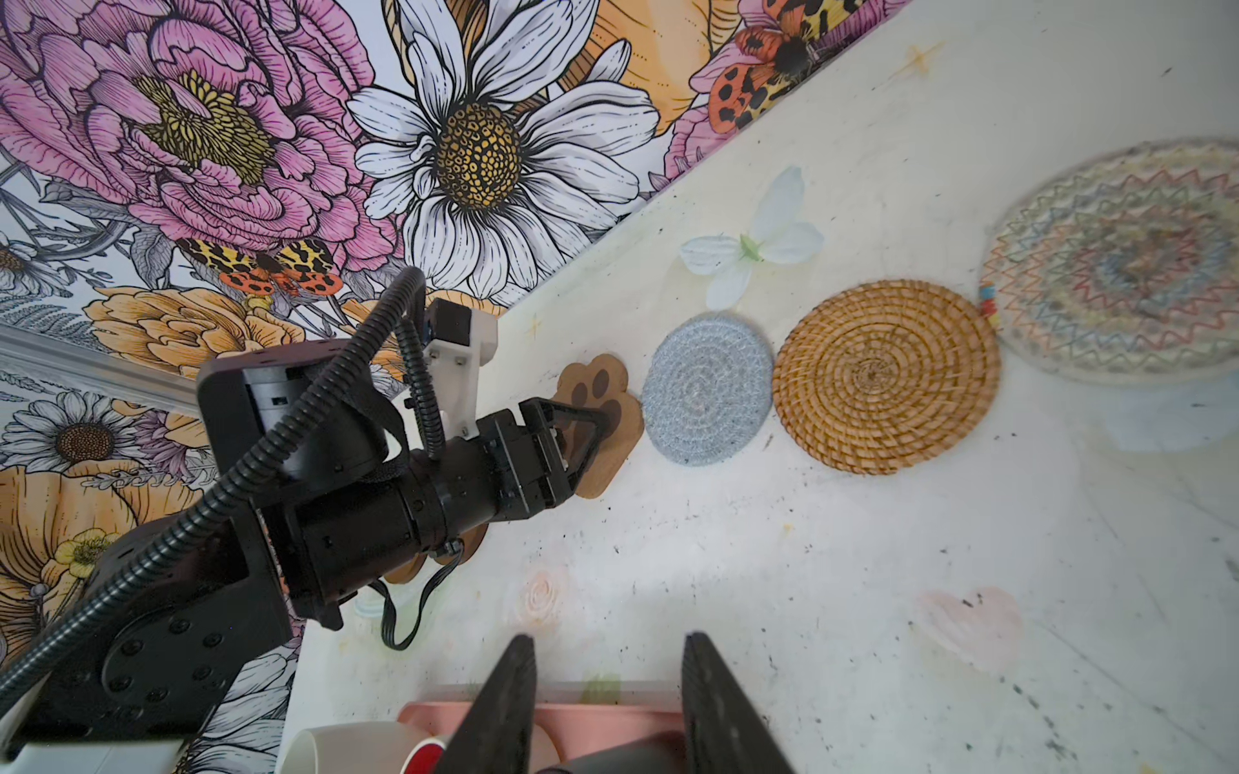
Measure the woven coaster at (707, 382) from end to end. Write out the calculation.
Actual size ≈ 10.5 cm
Endpoints: (686, 464), (731, 317)
Apparent size = √((731 - 686)² + (464 - 317)²) = 154 px
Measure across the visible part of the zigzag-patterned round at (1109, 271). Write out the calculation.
Actual size ≈ 10.7 cm
Endpoints: (1109, 155), (1109, 383)
Apparent size = 383 - 155 = 228 px
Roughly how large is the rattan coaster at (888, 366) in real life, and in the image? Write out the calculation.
Actual size ≈ 10.3 cm
Endpoints: (852, 288), (920, 461)
Apparent size = √((920 - 852)² + (461 - 288)²) = 186 px
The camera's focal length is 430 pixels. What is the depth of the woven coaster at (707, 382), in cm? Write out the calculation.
Distance = focal length · actual size / apparent size = 430 · 10.5 / 154 = 29.3 cm
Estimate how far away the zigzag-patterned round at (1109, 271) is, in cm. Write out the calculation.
Distance = focal length · actual size / apparent size = 430 · 10.7 / 228 = 20.2 cm
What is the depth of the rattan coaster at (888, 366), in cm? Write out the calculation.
Distance = focal length · actual size / apparent size = 430 · 10.3 / 186 = 23.8 cm
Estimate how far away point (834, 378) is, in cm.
25.4
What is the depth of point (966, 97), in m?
0.258
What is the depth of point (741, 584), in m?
0.259
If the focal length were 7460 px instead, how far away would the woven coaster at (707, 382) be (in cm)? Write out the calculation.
Distance = focal length · actual size / apparent size = 7460 · 10.5 / 154 = 508.6 cm
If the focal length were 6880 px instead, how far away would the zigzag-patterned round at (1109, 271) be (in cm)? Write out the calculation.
Distance = focal length · actual size / apparent size = 6880 · 10.7 / 228 = 322.9 cm
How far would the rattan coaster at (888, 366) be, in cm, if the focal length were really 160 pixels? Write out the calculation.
Distance = focal length · actual size / apparent size = 160 · 10.3 / 186 = 8.9 cm
